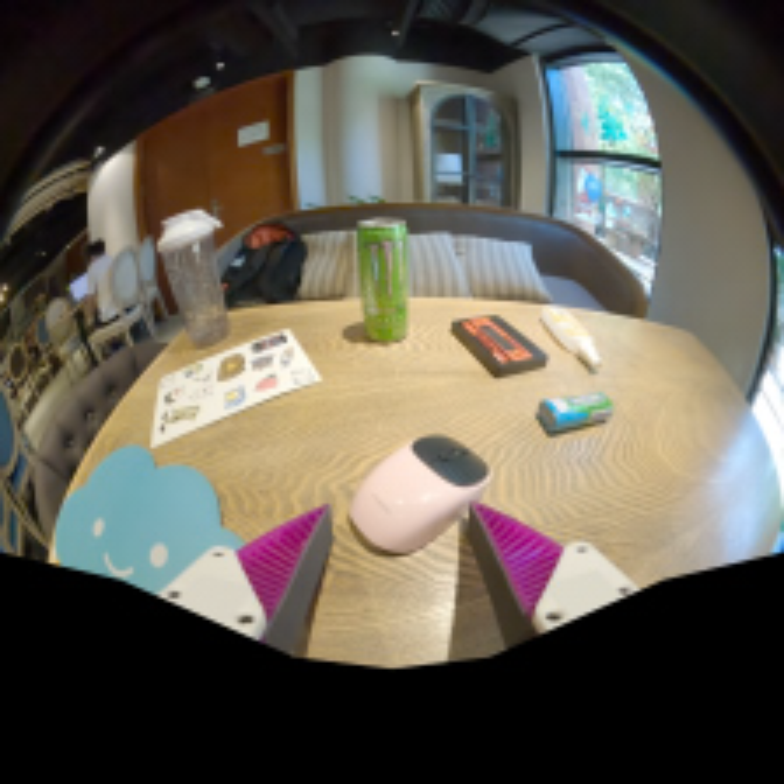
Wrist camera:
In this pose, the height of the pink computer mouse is 3.3cm.
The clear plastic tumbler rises 20.1cm from the tabletop.
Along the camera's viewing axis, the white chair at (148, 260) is 196.2cm out.
